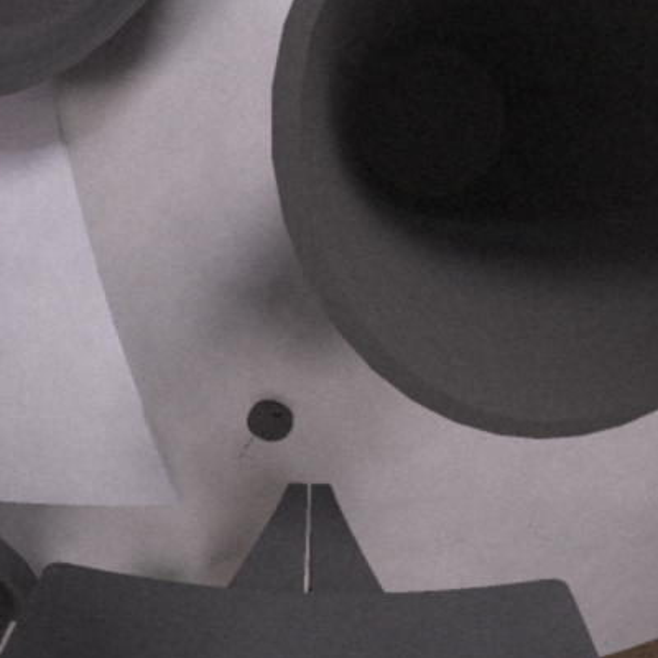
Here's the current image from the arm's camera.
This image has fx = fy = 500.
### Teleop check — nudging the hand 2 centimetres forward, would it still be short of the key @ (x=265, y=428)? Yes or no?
yes

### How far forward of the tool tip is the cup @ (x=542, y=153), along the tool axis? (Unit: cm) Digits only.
1.3

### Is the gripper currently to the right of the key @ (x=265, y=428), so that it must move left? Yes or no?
yes

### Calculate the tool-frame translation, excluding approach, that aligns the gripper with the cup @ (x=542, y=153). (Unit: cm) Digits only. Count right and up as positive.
[+6.6, +10.7]

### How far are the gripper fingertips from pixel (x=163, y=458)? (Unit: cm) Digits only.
8.7

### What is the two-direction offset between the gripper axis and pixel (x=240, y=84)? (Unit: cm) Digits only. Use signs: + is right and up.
[-2.3, +12.6]

